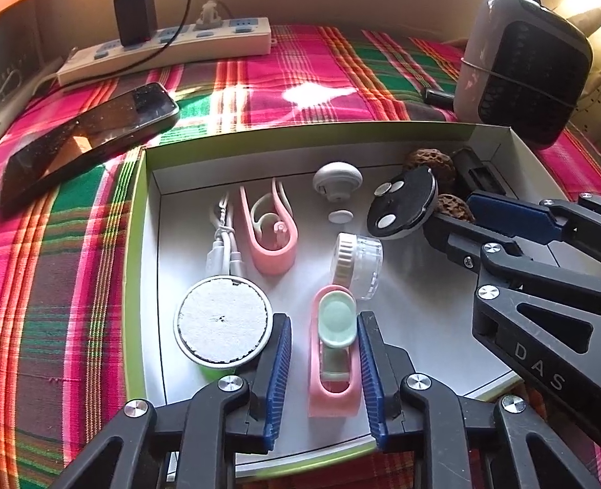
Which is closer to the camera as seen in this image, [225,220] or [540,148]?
[225,220]

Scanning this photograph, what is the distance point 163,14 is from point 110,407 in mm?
489

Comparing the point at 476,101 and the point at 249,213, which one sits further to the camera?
the point at 476,101

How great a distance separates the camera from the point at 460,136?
181 millimetres

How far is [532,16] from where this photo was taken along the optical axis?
0.136m

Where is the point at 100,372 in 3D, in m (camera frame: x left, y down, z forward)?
(0.092, 0.058, 0.114)

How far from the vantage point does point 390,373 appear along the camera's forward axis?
8.1 centimetres

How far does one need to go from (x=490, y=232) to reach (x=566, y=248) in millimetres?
96

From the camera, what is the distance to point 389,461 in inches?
4.03

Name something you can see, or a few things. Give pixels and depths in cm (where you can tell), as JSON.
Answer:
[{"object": "black disc", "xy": [404, 209], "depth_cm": 14.6}, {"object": "white cable", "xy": [222, 242]}, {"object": "phone", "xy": [86, 144], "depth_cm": 18.3}, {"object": "clear jar", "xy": [358, 260]}, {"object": "white puck", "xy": [222, 321], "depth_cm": 10.2}]

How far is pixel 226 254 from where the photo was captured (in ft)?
0.443

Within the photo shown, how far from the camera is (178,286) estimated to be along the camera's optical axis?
0.456 ft

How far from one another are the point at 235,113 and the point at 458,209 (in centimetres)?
16.9

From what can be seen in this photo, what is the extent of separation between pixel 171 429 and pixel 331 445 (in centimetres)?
6.6

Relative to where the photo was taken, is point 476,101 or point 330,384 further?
point 476,101

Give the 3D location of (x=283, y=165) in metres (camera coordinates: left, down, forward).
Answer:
(0.010, -0.044, 0.175)

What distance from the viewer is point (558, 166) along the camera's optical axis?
22.9 centimetres

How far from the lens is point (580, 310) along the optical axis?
7.1 centimetres
